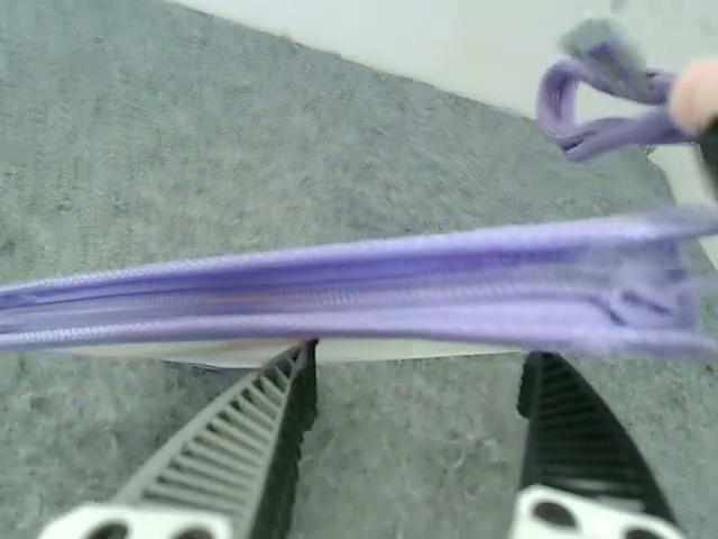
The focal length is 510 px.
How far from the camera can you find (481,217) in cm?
36.2

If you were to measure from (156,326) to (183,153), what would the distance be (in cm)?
17.4

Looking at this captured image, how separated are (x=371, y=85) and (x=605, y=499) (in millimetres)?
327

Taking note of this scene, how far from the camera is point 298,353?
0.400 feet

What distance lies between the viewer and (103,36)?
0.271m

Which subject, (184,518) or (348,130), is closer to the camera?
(184,518)

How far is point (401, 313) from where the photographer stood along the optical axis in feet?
0.353

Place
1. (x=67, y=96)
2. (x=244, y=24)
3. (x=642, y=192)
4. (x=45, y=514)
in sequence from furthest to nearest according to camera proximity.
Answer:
(x=642, y=192) > (x=244, y=24) > (x=67, y=96) > (x=45, y=514)

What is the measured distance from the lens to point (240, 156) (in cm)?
28.4

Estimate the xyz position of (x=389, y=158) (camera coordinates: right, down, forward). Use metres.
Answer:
(0.026, -0.070, 0.337)

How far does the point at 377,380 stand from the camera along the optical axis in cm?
27.4

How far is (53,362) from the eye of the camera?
20.7 cm

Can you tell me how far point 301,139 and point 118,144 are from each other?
102mm

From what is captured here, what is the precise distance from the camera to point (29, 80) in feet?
0.807

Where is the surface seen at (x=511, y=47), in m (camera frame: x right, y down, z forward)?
(0.140, -0.189, 0.447)

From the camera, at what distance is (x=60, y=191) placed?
23.3 cm

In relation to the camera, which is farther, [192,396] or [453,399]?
[453,399]

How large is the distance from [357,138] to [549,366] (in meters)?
0.245

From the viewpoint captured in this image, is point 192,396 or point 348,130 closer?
point 192,396

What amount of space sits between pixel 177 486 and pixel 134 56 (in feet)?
0.851

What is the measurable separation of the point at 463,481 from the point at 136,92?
271 millimetres

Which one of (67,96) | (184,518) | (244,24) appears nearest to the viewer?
(184,518)

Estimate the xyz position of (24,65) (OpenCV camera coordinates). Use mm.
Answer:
(-158, -96, 247)
